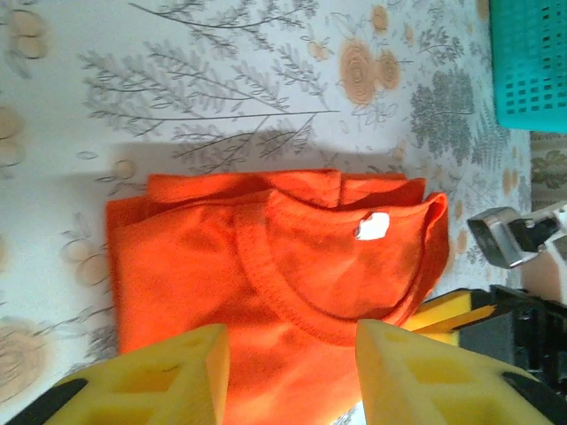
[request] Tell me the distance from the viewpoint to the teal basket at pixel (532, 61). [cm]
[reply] 39.8 centimeters.
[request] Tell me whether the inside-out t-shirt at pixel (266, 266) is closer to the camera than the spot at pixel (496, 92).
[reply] Yes.
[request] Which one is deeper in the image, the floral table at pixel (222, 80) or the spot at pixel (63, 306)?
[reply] The floral table at pixel (222, 80).
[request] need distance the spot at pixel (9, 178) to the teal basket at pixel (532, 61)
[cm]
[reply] 50.2 centimeters.
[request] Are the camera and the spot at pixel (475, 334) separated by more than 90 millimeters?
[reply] Yes.
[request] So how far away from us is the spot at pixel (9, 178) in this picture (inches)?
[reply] 4.7 inches.
